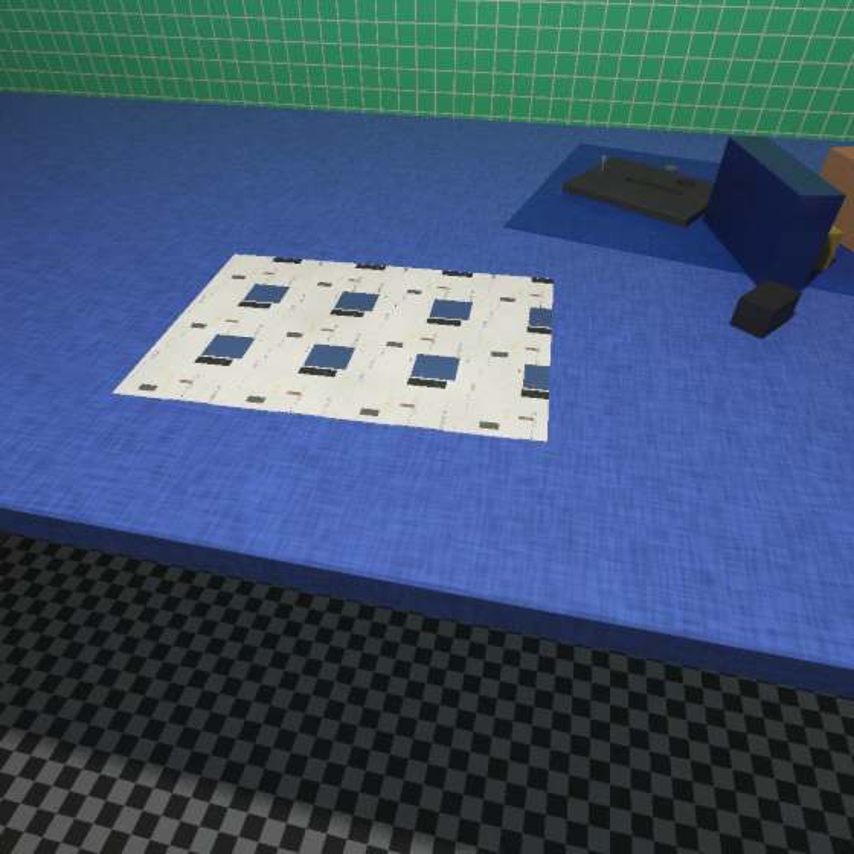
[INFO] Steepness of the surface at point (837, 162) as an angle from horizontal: 89 deg
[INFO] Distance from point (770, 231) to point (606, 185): 21.6 cm
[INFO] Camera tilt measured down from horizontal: 42 deg
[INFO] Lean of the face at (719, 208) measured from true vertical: 0 deg
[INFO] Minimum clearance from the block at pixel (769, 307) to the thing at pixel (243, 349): 13.8 cm
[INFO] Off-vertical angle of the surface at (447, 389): 90 deg
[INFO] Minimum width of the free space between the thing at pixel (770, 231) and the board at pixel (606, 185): 0.6 cm
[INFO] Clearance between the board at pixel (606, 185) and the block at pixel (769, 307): 14.7 cm
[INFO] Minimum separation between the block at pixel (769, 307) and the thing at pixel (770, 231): 2.5 cm
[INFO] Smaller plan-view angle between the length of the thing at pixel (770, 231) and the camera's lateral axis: 89 deg
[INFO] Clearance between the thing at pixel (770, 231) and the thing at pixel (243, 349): 17.2 cm
